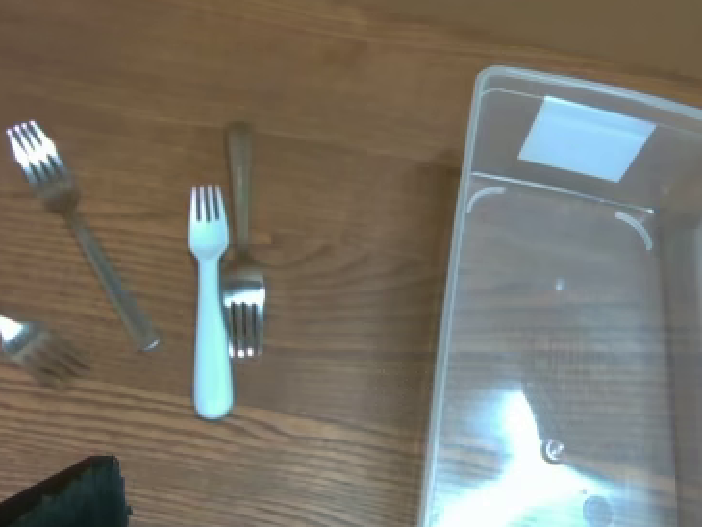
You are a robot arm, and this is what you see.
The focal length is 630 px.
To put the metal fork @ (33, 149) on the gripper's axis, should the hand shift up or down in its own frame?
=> Down.
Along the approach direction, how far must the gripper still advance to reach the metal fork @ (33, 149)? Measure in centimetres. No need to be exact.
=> 34cm.
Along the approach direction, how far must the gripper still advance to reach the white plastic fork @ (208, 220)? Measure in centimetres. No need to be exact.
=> 32cm.
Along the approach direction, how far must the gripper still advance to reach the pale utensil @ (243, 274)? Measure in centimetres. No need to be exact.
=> 29cm.
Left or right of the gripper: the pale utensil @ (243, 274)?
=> Left.
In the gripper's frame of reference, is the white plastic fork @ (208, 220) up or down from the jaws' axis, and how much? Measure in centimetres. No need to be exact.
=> Down: 8cm.
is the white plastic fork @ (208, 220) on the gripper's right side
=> No.
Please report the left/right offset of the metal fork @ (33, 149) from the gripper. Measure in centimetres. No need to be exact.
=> Left: 27cm.
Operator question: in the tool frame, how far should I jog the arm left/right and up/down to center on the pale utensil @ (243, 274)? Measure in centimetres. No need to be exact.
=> Left: 12cm, down: 11cm.
